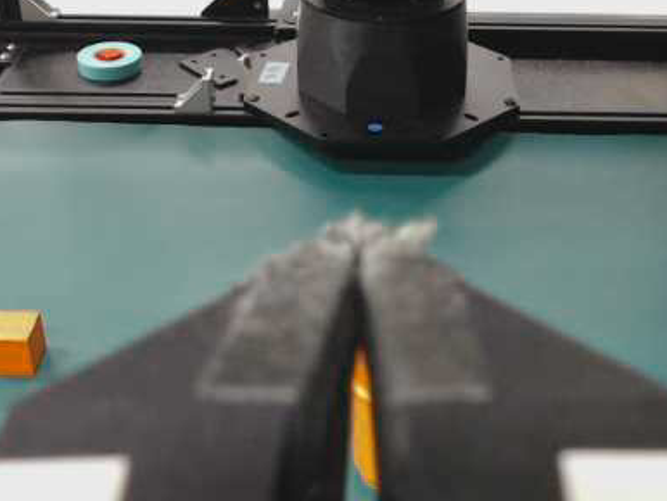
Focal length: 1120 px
In terms of distance to the camera, between the spot at <629, 275> and the spot at <628, 56> the larger belongs to the spot at <628, 56>.
